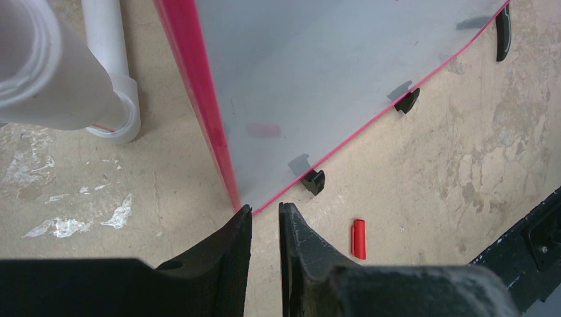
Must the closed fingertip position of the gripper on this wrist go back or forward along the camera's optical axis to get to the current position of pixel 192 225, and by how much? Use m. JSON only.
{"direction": "forward", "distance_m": 0.103}

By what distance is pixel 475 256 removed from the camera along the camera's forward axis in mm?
381

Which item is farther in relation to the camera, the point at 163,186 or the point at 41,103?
the point at 163,186

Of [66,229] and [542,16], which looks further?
[542,16]

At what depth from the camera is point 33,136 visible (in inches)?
8.28

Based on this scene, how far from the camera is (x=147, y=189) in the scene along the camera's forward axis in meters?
0.238

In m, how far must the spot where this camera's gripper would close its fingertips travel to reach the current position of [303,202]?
0.146

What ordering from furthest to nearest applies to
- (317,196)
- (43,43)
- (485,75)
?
1. (485,75)
2. (317,196)
3. (43,43)

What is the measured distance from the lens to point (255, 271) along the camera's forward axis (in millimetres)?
271

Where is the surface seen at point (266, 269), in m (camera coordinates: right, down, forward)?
(-0.018, 0.105, 0.274)

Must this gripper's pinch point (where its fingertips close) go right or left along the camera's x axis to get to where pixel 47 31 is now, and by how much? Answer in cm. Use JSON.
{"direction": "left", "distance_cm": 4.9}

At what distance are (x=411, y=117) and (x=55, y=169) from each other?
1.185ft

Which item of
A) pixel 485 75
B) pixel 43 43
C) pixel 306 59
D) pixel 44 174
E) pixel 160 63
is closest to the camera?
pixel 43 43

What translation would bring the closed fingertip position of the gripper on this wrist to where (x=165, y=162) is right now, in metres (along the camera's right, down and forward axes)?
(-0.095, -0.023, 0.096)

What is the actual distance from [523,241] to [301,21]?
1.651 feet

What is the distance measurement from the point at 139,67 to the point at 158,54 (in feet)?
0.064

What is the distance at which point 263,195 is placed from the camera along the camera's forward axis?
0.229m

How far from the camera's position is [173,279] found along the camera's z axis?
0.137 ft

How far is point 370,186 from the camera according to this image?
0.321m

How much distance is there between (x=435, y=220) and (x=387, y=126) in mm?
138

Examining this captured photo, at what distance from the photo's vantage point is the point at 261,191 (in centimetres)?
21.3

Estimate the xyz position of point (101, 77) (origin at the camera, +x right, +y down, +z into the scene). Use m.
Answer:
(-0.071, -0.032, 0.110)

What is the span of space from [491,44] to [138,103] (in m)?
0.470

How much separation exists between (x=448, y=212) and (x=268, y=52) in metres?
0.369

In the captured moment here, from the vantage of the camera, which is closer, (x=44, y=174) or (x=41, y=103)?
(x=41, y=103)

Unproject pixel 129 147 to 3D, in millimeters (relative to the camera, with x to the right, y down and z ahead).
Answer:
(-129, -11, 234)

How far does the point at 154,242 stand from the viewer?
0.239 m
